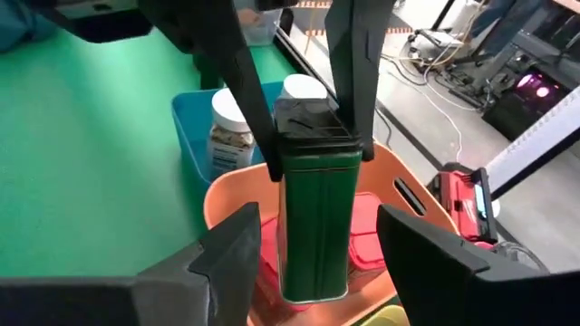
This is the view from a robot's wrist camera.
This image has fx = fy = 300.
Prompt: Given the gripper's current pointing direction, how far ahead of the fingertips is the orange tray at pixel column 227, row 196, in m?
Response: around 0.132 metres

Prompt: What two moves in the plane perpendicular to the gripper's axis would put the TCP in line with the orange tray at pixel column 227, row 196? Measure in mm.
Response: 69 millimetres to the left, 59 millimetres down

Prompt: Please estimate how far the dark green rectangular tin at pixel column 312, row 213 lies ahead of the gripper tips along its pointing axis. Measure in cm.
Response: around 0.6 centimetres

